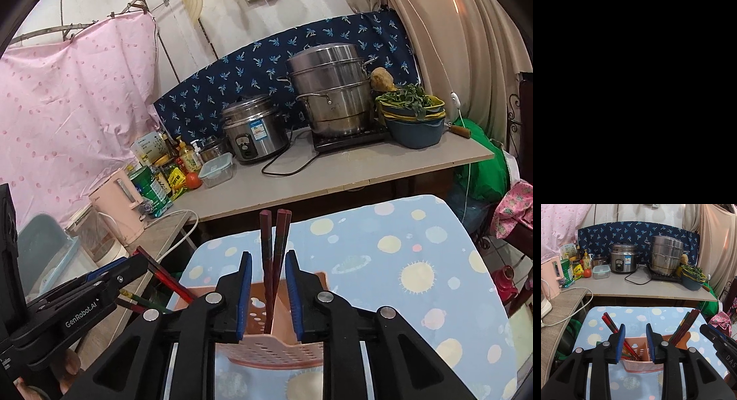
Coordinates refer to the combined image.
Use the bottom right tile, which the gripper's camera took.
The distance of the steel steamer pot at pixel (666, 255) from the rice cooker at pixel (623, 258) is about 34.3 cm.
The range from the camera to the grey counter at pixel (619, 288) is 59.4 cm.
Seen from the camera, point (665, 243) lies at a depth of 56.5 cm.
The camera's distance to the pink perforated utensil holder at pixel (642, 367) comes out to 20.0 cm.
